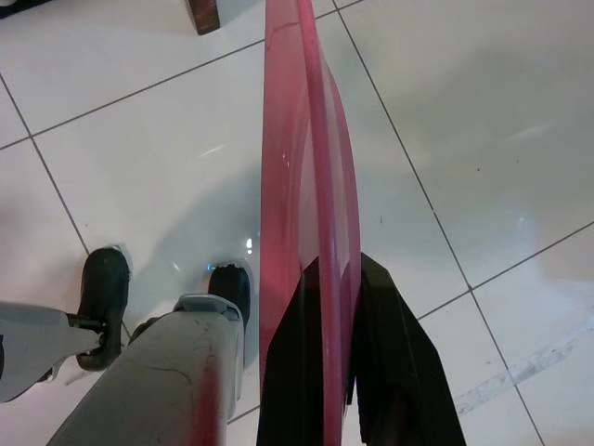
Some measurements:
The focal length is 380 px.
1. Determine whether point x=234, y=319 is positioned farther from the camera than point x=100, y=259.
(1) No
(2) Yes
1
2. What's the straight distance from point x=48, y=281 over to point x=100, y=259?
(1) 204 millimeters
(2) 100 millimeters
2
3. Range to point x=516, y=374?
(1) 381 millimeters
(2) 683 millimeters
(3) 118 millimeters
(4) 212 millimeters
2
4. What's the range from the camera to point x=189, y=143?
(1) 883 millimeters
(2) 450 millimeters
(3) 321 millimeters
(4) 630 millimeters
4
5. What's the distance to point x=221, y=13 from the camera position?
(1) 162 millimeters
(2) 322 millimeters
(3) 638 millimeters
3
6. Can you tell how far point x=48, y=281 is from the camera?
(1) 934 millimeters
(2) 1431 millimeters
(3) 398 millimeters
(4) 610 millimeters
4
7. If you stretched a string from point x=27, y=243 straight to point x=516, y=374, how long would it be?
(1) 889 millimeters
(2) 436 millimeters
1
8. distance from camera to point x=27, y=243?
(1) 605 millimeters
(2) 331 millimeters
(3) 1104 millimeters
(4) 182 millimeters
1
